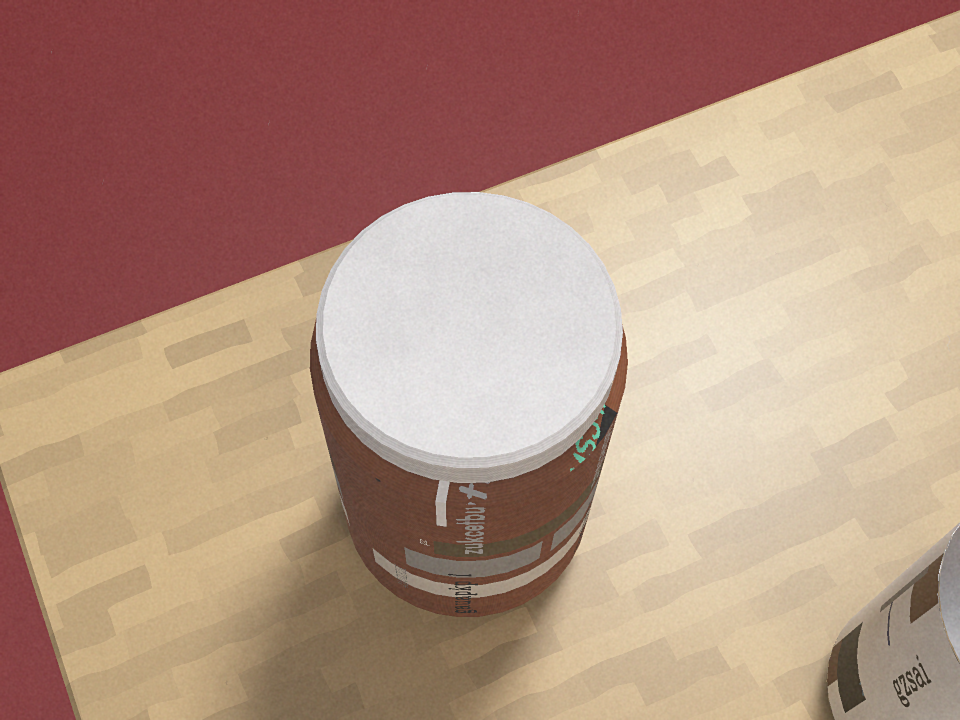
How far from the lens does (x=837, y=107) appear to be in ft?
1.777

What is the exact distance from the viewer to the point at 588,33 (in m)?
1.585

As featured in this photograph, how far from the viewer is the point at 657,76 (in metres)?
1.560

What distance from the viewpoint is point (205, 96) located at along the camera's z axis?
5.052 ft

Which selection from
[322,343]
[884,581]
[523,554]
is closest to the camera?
[322,343]

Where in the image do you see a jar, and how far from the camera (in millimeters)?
[468, 396], 328 millimeters

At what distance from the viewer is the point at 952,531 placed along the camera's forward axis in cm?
35.0

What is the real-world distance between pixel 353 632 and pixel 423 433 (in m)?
0.149

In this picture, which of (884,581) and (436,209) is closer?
(436,209)

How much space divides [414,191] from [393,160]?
4.8 cm

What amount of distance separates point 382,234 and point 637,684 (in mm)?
188

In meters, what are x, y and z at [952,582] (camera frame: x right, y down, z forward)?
(0.120, 0.056, 0.337)

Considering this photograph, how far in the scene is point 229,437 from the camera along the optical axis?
18.84 inches

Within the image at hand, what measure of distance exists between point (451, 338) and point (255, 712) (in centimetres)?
17.3

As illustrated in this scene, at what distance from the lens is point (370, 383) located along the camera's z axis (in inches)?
12.96

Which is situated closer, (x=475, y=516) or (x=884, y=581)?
(x=475, y=516)

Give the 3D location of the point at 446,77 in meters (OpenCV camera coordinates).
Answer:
(-0.039, -0.330, 1.556)

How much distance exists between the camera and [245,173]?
4.913 feet
